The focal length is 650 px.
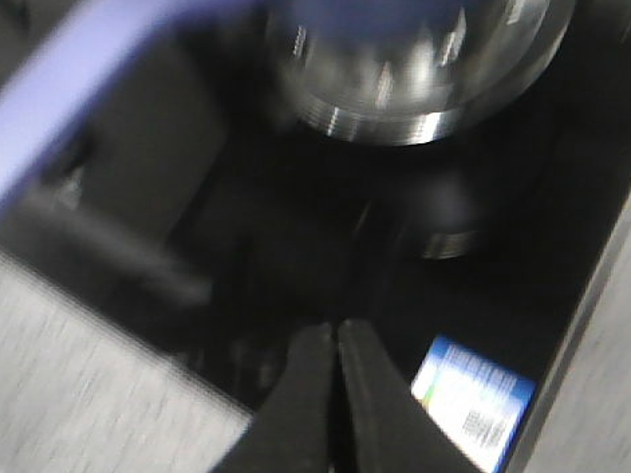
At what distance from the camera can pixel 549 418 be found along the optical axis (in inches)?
10.50

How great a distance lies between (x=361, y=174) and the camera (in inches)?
13.51

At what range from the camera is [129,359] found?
33.9 cm

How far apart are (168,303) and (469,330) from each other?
155mm

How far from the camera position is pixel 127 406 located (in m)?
0.327

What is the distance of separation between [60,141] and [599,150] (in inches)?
9.31

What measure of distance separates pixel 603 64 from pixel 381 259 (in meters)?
0.152

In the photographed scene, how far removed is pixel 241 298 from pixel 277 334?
0.029 metres

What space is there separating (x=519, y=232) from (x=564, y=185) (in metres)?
0.032

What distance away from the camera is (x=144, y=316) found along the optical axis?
348mm

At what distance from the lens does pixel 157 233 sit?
369mm

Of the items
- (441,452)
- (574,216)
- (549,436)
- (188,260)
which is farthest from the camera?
(188,260)

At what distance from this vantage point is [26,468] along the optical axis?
12.99 inches

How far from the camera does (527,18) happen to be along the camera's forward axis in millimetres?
341

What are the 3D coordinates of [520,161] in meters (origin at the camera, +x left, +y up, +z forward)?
(-0.101, 0.037, 0.317)

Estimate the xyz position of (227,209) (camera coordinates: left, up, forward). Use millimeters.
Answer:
(48, 15, 361)

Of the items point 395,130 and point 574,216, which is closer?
point 574,216

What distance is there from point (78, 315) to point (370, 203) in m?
0.167

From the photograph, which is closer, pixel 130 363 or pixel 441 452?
pixel 441 452

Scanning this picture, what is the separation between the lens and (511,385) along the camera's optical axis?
27.3cm

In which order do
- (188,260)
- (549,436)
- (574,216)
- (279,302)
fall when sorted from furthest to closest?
(188,260) → (279,302) → (574,216) → (549,436)

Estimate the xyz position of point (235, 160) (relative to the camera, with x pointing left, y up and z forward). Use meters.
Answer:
(0.046, 0.044, 0.375)
